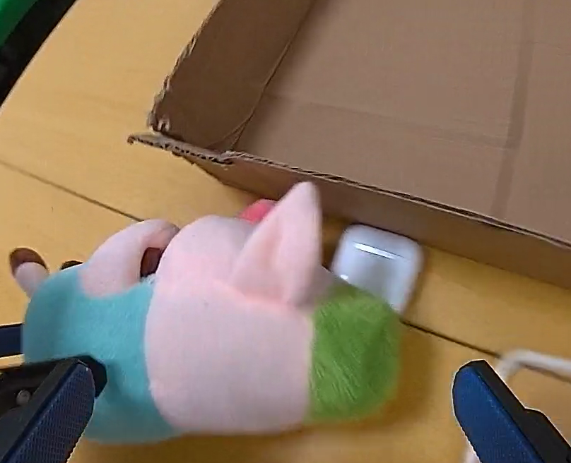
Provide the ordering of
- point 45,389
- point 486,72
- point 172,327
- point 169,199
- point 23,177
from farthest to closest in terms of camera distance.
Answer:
point 23,177
point 169,199
point 486,72
point 172,327
point 45,389

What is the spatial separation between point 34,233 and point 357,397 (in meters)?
0.29

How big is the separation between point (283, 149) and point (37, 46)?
105.5 centimetres

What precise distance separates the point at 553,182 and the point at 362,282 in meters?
0.12

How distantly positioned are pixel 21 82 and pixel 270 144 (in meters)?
0.38

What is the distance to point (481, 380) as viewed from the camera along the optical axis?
0.289 ft

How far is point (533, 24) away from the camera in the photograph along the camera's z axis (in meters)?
0.24

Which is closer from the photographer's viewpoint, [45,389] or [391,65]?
[45,389]

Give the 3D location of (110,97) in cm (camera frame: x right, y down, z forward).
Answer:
(-15.3, -11.8, 35.1)

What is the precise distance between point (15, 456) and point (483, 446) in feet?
0.32

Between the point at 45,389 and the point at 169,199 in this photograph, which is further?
the point at 169,199

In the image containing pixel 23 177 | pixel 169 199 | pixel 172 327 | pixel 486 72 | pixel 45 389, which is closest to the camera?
pixel 45 389

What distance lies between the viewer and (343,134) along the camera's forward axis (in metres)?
0.25

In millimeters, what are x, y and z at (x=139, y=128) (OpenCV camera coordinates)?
(-113, -81, 319)

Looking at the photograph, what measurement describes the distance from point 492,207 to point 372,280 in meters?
0.08

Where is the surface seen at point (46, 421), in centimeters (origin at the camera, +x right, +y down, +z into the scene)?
(-5.0, 4.0, 7.5)

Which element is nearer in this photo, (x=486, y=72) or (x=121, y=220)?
(x=486, y=72)

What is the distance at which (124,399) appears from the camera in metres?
0.15

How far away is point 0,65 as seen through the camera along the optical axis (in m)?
0.87

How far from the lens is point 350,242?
8.45 inches

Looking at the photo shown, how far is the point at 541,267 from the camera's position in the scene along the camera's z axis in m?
0.17

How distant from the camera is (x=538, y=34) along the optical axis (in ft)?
0.78

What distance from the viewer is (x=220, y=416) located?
152mm
